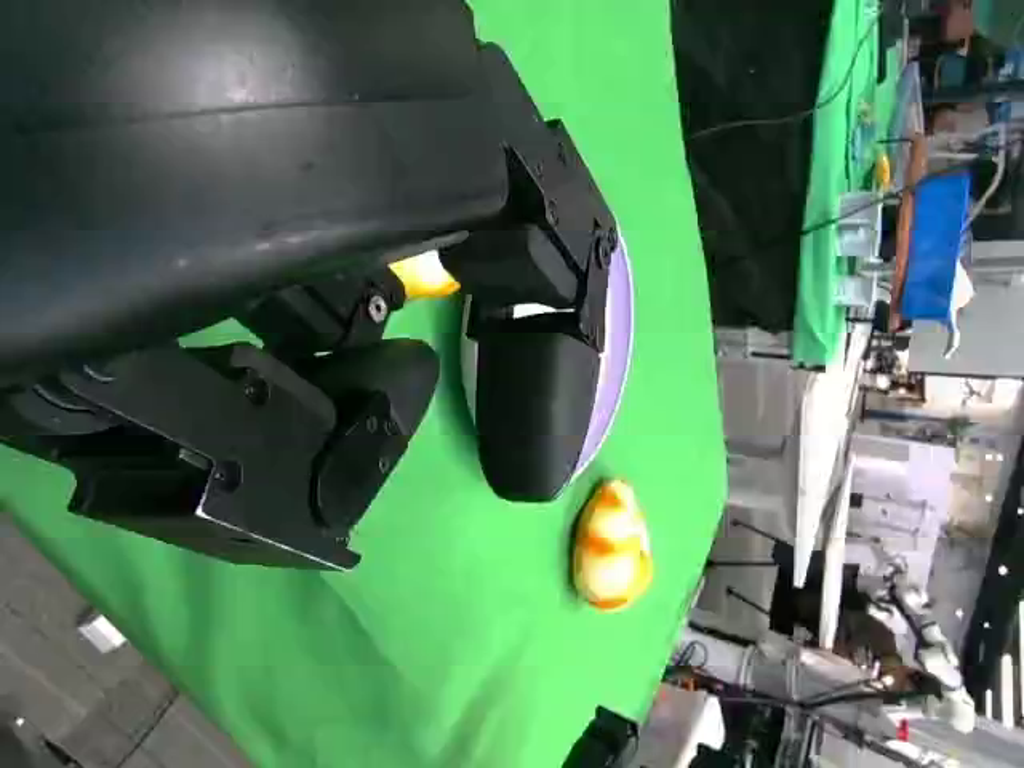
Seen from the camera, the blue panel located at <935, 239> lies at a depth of 103.8 cm.
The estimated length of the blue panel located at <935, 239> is 24.3 cm.
